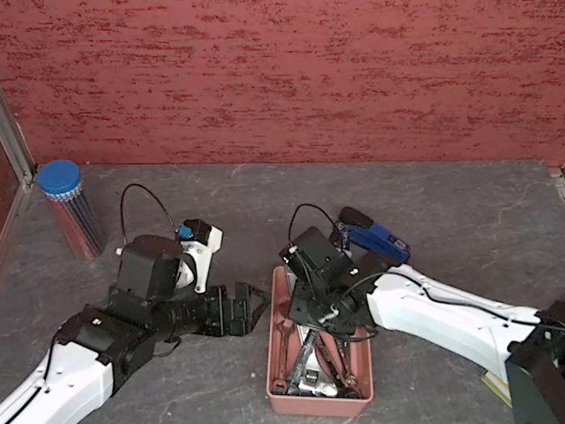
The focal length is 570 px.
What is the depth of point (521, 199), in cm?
118.9
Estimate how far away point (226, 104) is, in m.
1.142
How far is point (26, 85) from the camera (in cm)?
110.9
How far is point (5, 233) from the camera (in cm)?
118.4
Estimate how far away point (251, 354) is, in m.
0.966
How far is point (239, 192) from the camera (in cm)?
120.4
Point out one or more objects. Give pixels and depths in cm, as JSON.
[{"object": "blue capped pencil tube", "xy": [59, 181], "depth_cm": 93.7}]
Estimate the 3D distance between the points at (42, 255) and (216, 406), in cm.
45.8
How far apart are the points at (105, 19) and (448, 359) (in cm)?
82.7
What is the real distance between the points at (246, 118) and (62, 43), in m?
0.367
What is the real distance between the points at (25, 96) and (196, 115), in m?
0.332
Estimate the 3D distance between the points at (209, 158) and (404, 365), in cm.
60.6
